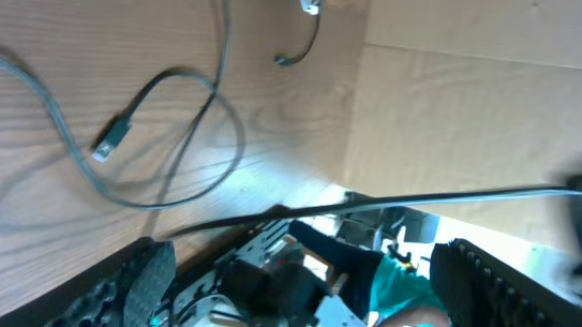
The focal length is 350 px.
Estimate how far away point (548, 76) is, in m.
0.732
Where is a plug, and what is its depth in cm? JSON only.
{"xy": [114, 132], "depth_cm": 31.8}
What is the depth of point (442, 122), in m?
0.852
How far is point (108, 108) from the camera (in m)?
0.313
